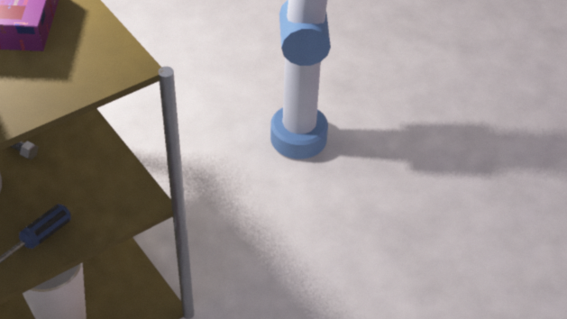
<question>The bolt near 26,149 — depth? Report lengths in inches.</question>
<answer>38 in.</answer>
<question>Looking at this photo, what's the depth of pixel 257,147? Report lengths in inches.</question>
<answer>49 in.</answer>
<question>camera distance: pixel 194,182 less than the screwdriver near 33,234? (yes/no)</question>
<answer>No.</answer>
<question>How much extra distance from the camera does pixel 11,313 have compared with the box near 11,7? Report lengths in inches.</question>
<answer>10 in.</answer>
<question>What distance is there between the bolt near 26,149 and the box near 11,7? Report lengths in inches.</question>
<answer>8 in.</answer>
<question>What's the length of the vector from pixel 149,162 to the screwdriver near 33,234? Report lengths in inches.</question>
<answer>14 in.</answer>
